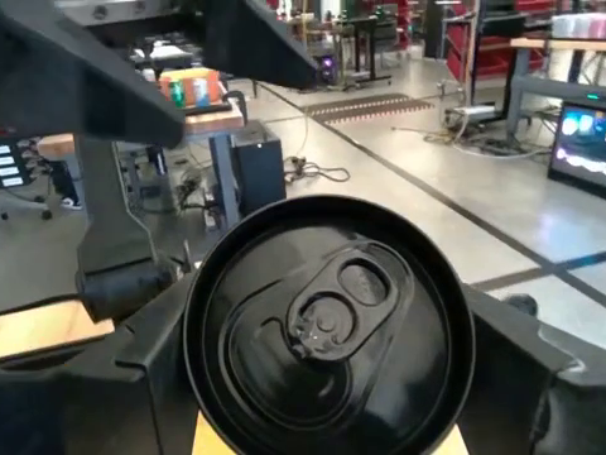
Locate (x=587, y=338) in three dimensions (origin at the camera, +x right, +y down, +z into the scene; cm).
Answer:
(108.3, 42.1, 158.8)

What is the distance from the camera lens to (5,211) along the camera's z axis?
312.6cm

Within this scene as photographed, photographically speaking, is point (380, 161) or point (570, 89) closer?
point (570, 89)

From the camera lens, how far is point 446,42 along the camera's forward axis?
4.632m

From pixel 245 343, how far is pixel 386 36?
20.614 ft

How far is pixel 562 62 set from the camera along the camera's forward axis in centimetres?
325.1

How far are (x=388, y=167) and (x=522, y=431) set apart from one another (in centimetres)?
342.1

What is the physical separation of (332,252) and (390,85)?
6207 mm

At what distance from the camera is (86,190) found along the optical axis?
397mm

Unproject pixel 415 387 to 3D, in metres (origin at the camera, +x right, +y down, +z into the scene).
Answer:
(0.022, 0.031, 0.081)

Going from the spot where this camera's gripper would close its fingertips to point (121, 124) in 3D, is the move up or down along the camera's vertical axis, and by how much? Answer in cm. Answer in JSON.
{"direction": "up", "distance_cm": 5.2}

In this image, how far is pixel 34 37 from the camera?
12.4 centimetres

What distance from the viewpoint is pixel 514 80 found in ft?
11.178

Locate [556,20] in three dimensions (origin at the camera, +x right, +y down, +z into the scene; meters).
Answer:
(1.791, -1.462, 2.937)

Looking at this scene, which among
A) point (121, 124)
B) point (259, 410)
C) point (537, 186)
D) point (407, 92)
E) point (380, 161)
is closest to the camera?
point (259, 410)

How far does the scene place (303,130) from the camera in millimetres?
4551

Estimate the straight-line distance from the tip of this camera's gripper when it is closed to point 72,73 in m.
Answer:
0.107

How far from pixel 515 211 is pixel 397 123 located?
220.6cm

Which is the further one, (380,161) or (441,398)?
(380,161)

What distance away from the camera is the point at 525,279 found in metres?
1.930

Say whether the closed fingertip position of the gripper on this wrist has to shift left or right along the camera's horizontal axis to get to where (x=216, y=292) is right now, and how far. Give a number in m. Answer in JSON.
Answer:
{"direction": "left", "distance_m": 0.025}

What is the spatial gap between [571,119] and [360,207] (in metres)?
3.256

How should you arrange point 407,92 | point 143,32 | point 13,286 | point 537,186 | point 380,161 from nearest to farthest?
1. point 143,32
2. point 13,286
3. point 537,186
4. point 380,161
5. point 407,92

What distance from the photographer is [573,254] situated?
2087mm

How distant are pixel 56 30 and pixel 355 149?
3.834 metres

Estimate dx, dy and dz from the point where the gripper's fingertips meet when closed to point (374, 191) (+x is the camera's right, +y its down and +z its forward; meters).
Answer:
(0.503, -0.277, 2.857)

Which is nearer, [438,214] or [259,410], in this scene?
[259,410]
